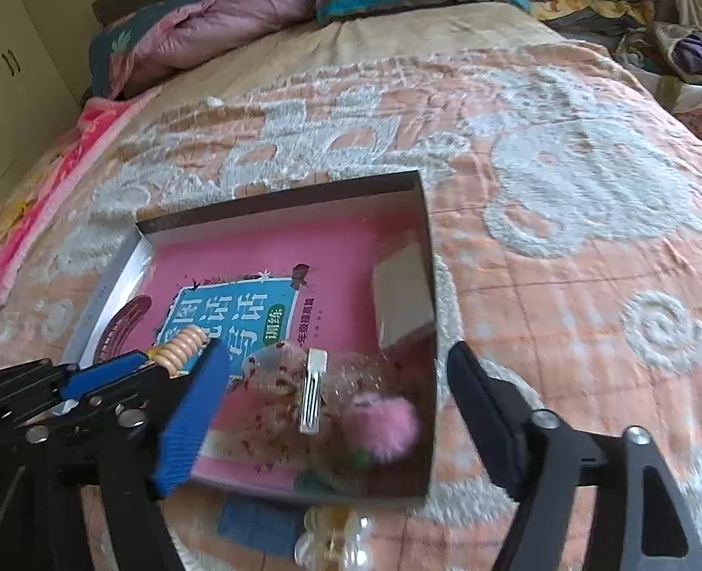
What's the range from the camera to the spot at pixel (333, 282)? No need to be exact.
Depth: 26 cm.
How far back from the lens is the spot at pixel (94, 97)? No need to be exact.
Around 95 cm.
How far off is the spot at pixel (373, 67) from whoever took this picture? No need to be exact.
Looks like 50 cm.
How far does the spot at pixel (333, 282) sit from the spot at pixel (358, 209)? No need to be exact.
~7 cm
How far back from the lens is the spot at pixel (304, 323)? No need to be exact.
Roughly 24 cm.
